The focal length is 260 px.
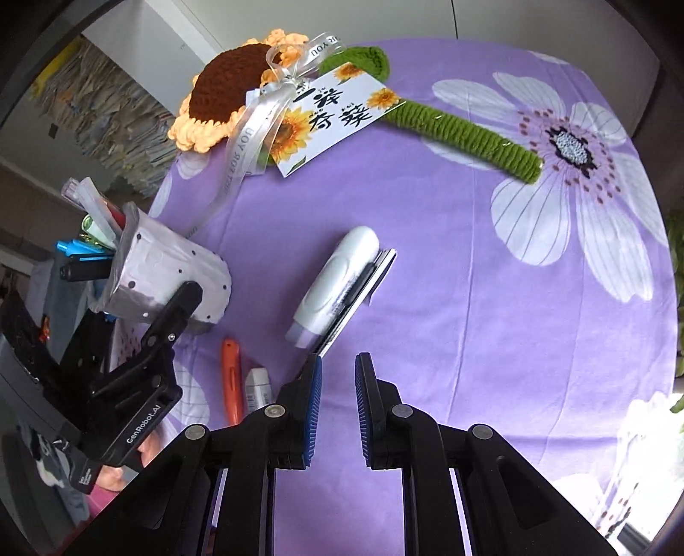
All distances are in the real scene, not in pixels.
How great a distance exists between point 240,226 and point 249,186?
4.2 centimetres

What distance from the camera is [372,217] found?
6.74 inches

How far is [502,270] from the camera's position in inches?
5.34

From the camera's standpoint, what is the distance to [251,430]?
0.215 feet

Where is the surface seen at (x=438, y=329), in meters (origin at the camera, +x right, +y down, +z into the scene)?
(0.056, 0.021, 0.141)

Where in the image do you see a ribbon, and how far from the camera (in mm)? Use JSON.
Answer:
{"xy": [264, 115], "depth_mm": 165}

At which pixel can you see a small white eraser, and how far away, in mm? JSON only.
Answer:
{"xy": [256, 380], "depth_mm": 153}

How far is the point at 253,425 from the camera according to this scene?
68 millimetres

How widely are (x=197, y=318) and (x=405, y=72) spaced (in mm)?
307

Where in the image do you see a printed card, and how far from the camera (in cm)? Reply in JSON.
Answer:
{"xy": [334, 115], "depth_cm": 17.2}

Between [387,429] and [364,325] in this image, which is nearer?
[387,429]

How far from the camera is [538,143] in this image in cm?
14.2

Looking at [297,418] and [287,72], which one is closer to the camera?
[297,418]

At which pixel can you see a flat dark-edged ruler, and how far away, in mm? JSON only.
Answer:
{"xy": [363, 299], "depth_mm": 159}

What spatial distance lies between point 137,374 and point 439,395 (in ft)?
0.562

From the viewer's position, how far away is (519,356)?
12.1cm

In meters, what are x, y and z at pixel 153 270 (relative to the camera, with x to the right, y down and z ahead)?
(-0.109, -0.013, 0.126)

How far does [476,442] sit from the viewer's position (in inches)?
2.37

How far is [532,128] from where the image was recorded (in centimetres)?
14.4

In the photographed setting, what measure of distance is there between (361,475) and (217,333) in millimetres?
146

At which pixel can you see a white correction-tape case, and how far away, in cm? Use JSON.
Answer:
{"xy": [338, 282], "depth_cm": 14.3}

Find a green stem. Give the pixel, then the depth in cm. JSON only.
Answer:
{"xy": [462, 124], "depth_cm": 14.2}

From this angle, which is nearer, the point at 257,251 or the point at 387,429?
the point at 387,429
